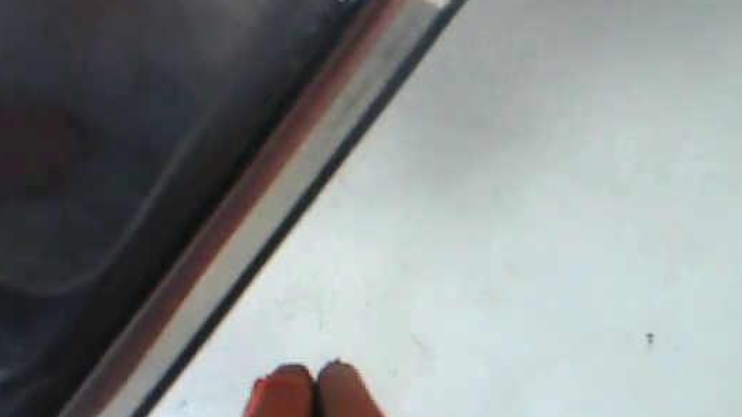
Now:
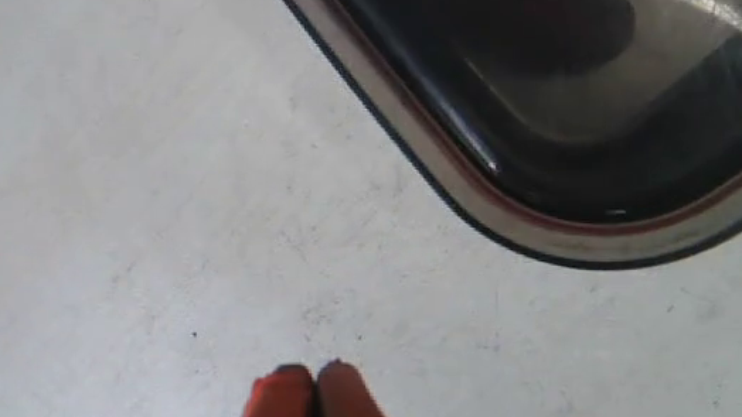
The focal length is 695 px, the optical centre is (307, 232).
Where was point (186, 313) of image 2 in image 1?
out of view
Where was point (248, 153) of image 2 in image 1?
out of view
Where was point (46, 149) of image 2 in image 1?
out of view
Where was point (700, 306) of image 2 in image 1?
out of view
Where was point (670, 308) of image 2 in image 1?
out of view
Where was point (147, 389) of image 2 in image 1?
out of view
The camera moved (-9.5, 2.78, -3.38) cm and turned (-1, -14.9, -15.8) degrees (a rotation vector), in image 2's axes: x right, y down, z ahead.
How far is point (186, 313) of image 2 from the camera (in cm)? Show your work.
In image 1: out of view, so can't triangulate
Depth by eye ≈ 25.8 cm
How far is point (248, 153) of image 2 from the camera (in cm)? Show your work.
In image 1: out of view, so can't triangulate
Depth by eye ≈ 24.2 cm
